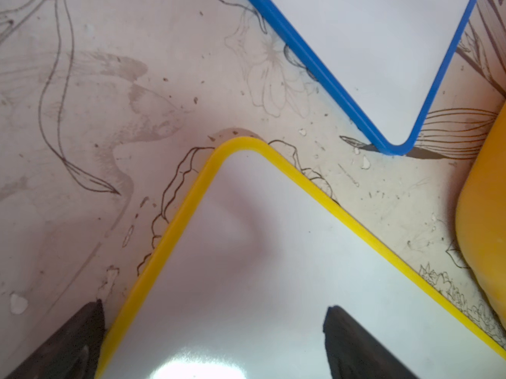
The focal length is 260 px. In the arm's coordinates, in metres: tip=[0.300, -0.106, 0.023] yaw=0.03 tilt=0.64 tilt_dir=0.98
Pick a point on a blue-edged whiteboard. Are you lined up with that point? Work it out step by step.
Blue-edged whiteboard: pixel (369, 14)
Spot straight below the gripper: (202, 302)
Offset right in the image ≈ 0.101 m
Offset up in the image ≈ 0.138 m
Image right, in the arm's axes = (cos(yaw), sin(yaw)) = (cos(0.03), sin(0.03)) = (1.000, 0.030)
Image up, in the arm's axes = (-sin(yaw), cos(yaw)) = (-0.030, 1.000)
Move = offset right · image right + offset up · image up = 0.101 · (1.000, 0.030) + 0.138 · (-0.030, 1.000) = (0.097, 0.141) m
Target = tip + move = (0.300, -0.106) + (0.097, 0.141) = (0.397, 0.035) m
Length of the move = √(0.097² + 0.141²) = 0.171 m
Lined up (within 0.02 m)? 0.171 ≥ 0.02, so no
